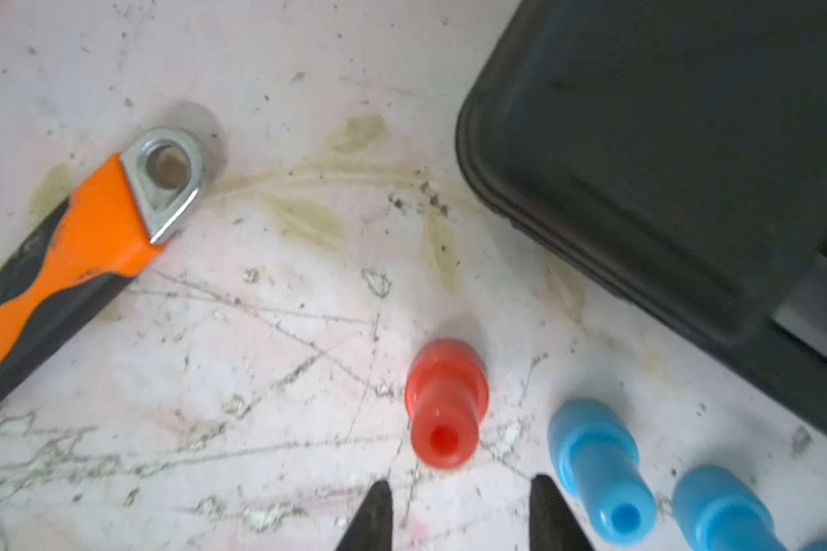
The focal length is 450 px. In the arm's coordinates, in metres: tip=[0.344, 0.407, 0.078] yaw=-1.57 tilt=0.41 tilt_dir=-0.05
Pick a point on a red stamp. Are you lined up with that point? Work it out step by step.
Red stamp: pixel (446, 406)
Going straight down, the gripper lands at: (457, 460)
Gap right in the picture ≈ -0.003 m
Gap up in the picture ≈ 0.012 m
Picture right, in the arm's axes = (cos(yaw), sin(yaw)) = (cos(-1.57), sin(-1.57)) = (0.001, -1.000)
Picture up, in the arm's axes = (-sin(yaw), cos(yaw)) = (1.000, 0.001)
Move = gap right × picture right + gap up × picture up = -0.003 × (0.001, -1.000) + 0.012 × (1.000, 0.001) = (0.012, 0.003) m
Goal = tip + move = (0.344, 0.407) + (0.012, 0.003) = (0.356, 0.410) m
Length of the move = √(0.012² + 0.003²) = 0.012 m
Lined up (within 0.02 m)? 0.012 < 0.02, so yes
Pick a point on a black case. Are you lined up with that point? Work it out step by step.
Black case: pixel (755, 68)
Going straight down, the gripper lands at: (457, 460)
Gap right in the picture ≈ 0.050 m
Gap up in the picture ≈ 0.081 m
Picture right, in the arm's axes = (cos(yaw), sin(yaw)) = (cos(-1.57), sin(-1.57)) = (0.001, -1.000)
Picture up, in the arm's axes = (-sin(yaw), cos(yaw)) = (1.000, 0.001)
Move = gap right × picture right + gap up × picture up = 0.050 × (0.001, -1.000) + 0.081 × (1.000, 0.001) = (0.081, -0.050) m
Goal = tip + move = (0.344, 0.407) + (0.081, -0.050) = (0.425, 0.357) m
Length of the move = √(0.081² + (-0.050)²) = 0.095 m
Lined up (within 0.02 m)? 0.095 ≥ 0.02, so no
